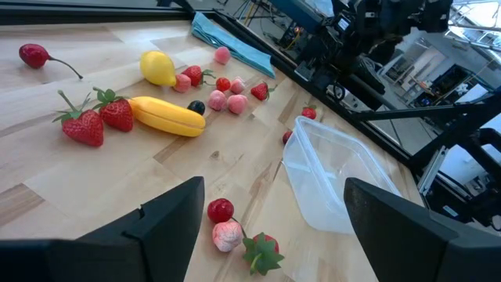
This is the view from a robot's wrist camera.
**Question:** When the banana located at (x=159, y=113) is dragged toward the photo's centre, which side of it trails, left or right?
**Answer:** Left.

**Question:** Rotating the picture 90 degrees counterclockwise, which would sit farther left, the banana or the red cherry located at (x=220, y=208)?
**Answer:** The banana.

